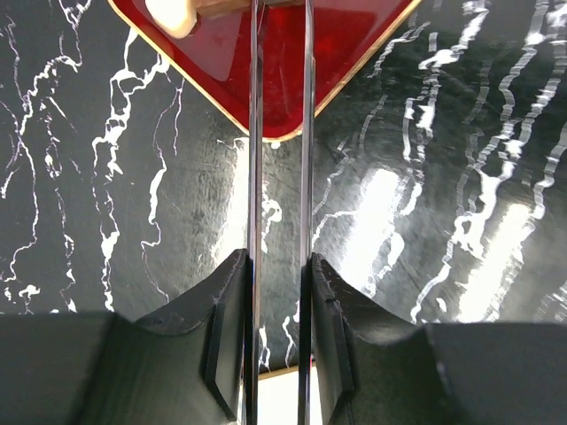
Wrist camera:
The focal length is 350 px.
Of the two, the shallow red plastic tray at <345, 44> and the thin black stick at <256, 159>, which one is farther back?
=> The shallow red plastic tray.
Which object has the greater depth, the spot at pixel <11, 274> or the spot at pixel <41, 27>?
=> The spot at pixel <11, 274>.
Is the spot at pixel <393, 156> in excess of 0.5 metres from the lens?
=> No.
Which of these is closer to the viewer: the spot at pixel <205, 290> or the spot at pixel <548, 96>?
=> The spot at pixel <205, 290>.
